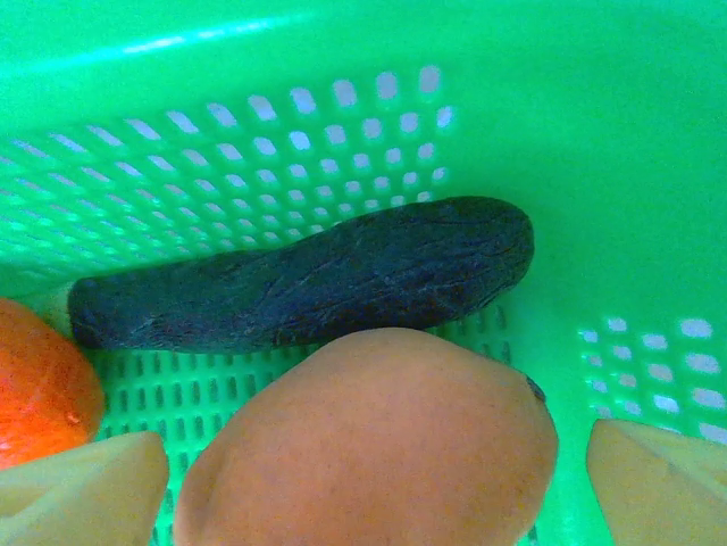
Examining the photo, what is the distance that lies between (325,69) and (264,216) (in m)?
0.052

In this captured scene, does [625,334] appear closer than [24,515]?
No

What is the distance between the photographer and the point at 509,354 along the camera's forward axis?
0.470ft

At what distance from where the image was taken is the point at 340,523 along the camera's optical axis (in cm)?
7.7

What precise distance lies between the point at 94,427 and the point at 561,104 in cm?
14.8

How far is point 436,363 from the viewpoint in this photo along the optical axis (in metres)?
0.091

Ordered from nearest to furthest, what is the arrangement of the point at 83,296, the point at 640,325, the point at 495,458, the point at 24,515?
1. the point at 24,515
2. the point at 495,458
3. the point at 640,325
4. the point at 83,296

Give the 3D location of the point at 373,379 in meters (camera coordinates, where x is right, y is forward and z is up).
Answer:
(0.001, 0.089, -0.021)

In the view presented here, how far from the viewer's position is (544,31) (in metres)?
0.065

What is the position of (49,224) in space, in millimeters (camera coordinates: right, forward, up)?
(-77, 107, 12)

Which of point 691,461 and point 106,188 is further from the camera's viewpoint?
point 106,188

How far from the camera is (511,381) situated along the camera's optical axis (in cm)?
9.4

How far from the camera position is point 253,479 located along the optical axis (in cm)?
8.3

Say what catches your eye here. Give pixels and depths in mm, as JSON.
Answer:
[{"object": "orange", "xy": [35, 386], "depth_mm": 117}]

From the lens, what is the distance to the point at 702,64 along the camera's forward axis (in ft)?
0.204

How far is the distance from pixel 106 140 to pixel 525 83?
77mm

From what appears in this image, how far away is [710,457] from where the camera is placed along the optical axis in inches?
2.82

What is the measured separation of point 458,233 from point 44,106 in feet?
0.277
